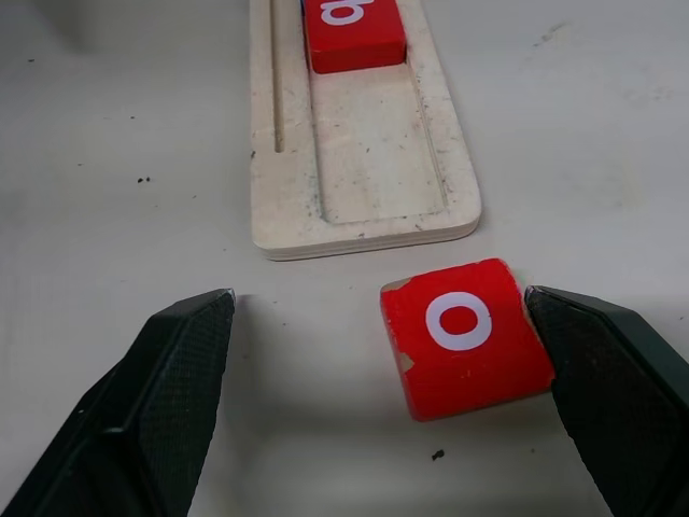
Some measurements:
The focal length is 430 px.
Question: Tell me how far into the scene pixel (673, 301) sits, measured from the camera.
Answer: About 10.1 cm.

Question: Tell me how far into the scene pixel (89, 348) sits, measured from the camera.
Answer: About 10.4 cm.

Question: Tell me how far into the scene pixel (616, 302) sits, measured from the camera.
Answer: About 10.2 cm.

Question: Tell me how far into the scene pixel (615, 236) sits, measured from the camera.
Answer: About 10.9 cm.

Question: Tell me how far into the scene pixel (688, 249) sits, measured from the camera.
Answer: About 10.6 cm.

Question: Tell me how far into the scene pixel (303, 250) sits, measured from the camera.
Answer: About 11.0 cm.

